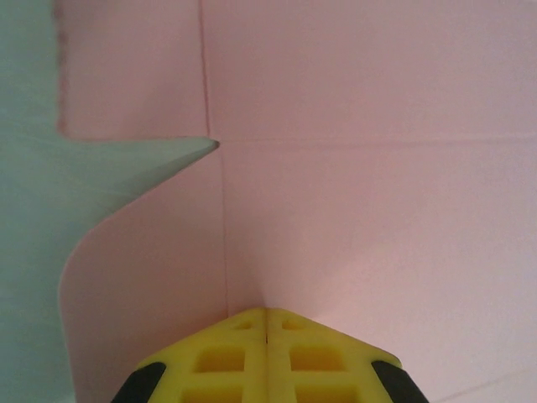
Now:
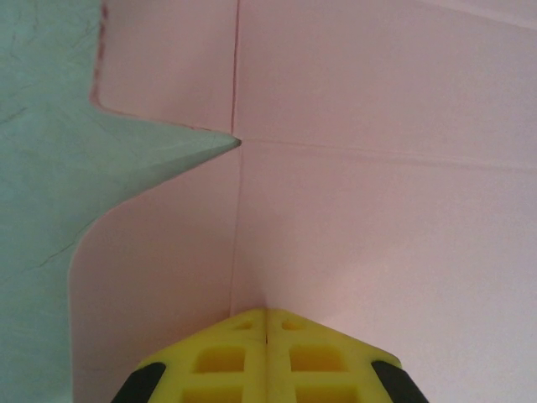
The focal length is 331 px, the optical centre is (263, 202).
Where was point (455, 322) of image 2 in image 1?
[396, 316]
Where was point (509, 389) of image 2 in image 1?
[456, 384]
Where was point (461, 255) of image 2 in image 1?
[399, 245]
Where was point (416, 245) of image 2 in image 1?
[348, 234]
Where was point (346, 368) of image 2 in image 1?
on the gripper
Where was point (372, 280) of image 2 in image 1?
[299, 272]
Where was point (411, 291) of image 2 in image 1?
[345, 284]
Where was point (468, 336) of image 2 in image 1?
[411, 330]
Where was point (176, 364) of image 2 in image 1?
on the gripper
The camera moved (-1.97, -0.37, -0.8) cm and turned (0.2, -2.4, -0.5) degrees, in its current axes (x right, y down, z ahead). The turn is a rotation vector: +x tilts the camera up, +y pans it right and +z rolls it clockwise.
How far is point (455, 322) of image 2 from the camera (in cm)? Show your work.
Same point in image 1: (396, 316)
Lens distortion: small
Without the rotation = (396, 316) rotated by (-0.2, 2.4, 0.5) degrees = (412, 321)
Disparity in x = 412 − 455 = -43 px
Pixels from centre = 412 − 263 = 149 px
Depth = (focal length × move right − pixels from centre × move ahead) / disparity = (331 × (-1.97) − 149 × (-0.8)) / (-43) = (-652.07 − (-119.2)) / (-43) = -532.87 / (-43) = 12.4 cm
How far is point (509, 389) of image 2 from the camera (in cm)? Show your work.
Same point in image 1: (456, 384)
Lens distortion: small
Without the rotation = (456, 384) rotated by (-0.2, 2.4, 0.5) degrees = (474, 392)
Disparity in x = 474 − 509 = -35 px
Pixels from centre = 474 − 263 = 211 px
Depth = (focal length × move right − pixels from centre × move ahead) / disparity = (331 × (-1.97) − 211 × (-0.8)) / (-35) = (-652.07 − (-168.8)) / (-35) = -483.27 / (-35) = 13.8 cm
